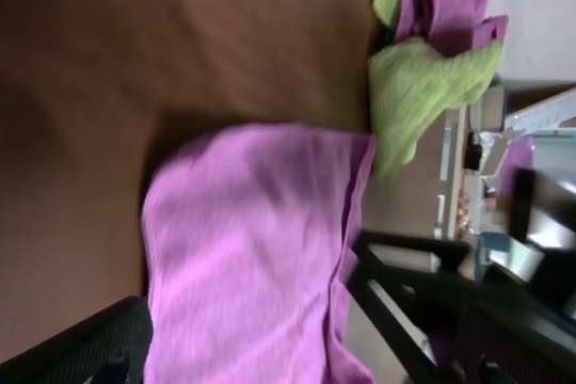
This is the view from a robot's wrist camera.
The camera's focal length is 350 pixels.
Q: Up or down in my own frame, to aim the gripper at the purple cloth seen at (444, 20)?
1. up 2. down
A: 1. up
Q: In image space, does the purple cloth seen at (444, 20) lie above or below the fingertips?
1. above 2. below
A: 1. above
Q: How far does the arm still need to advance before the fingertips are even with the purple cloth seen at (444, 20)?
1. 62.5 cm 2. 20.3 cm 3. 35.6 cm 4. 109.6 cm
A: 3. 35.6 cm
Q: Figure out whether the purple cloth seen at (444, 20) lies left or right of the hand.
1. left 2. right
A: 2. right
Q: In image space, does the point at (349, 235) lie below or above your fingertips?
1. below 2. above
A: 2. above
